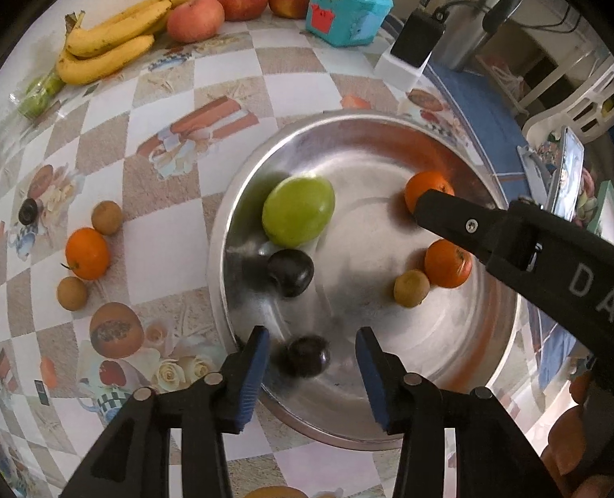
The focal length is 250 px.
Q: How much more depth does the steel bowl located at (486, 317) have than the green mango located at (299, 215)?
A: Roughly 3cm.
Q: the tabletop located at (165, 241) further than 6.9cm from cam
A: Yes.
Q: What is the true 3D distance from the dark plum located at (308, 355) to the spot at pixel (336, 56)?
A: Close to 30cm.
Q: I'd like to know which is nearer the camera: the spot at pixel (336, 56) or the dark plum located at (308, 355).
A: Closer: the dark plum located at (308, 355)
